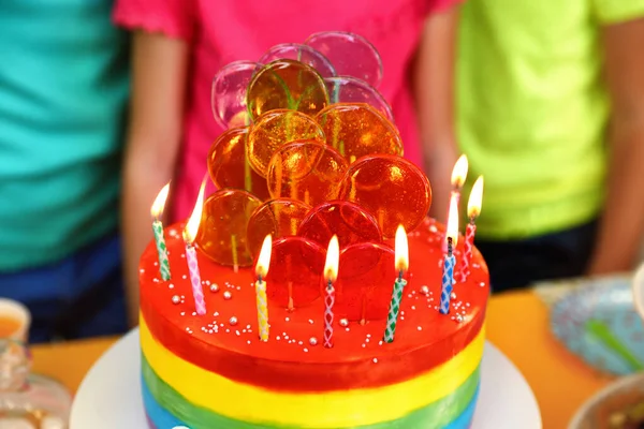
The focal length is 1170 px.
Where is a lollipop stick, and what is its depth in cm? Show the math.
Location: (234, 253)
Edges: (233, 234), (236, 271)
Size in pixels = sqrt((236 - 233)^2 + (271 - 234)^2) = 37 px
Actual size ≈ 2.3 cm
Distance = focal length * actual size / size in pixels = 1170 * 2.3 / 37 = 72.7 cm
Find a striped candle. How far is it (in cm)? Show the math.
Location: (447, 279)
Edges: (443, 313), (451, 237)
Size in pixels = sqrt((451 - 443)^2 + (313 - 237)^2) = 76 px
Actual size ≈ 4.4 cm
Distance = focal length * actual size / size in pixels = 1170 * 4.4 / 76 = 67.7 cm
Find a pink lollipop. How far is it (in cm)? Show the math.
Location: (339, 224)
Edges: (302, 222), (379, 228)
Size in pixels = sqrt((379 - 302)^2 + (228 - 222)^2) = 77 px
Actual size ≈ 4.4 cm
Distance = focal length * actual size / size in pixels = 1170 * 4.4 / 77 = 66.9 cm
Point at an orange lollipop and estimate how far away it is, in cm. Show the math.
Location: (389, 191)
Edges: (349, 168), (426, 213)
Size in pixels = sqrt((426 - 349)^2 + (213 - 168)^2) = 89 px
Actual size ≈ 5.2 cm
Distance = focal length * actual size / size in pixels = 1170 * 5.2 / 89 = 68.4 cm
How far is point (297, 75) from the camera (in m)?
0.717
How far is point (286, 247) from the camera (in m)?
0.663
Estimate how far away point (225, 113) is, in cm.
76.3
